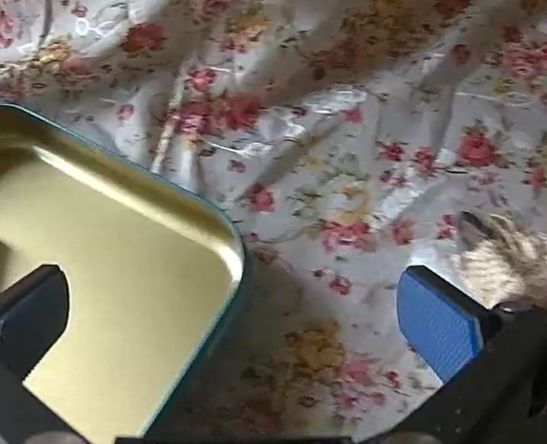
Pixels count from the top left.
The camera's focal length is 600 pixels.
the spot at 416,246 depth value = 316 millimeters
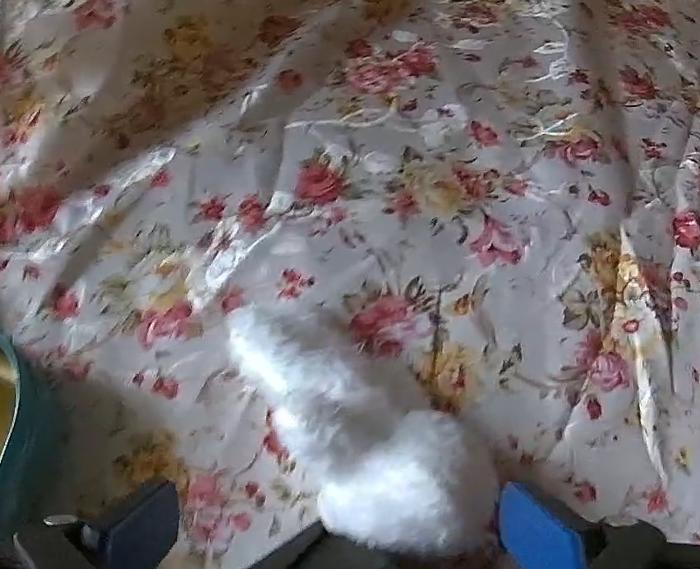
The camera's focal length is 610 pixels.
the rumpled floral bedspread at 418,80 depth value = 319 millimeters
